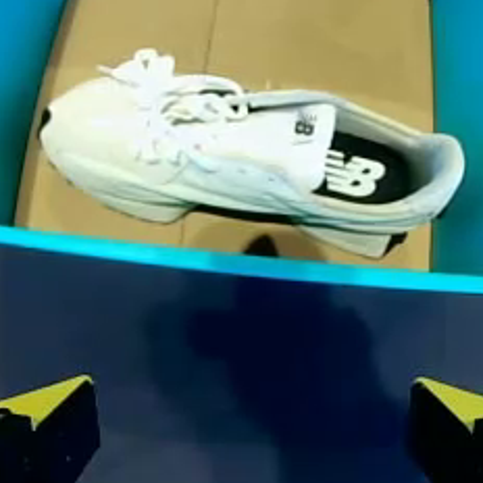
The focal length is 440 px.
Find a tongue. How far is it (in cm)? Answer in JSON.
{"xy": [288, 140], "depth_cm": 24.2}
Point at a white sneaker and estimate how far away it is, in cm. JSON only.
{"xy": [157, 142], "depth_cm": 25.9}
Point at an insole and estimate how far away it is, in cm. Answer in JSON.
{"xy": [365, 171], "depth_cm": 31.1}
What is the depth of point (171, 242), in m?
0.343
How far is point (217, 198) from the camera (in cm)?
26.8
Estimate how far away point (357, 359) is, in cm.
34.7
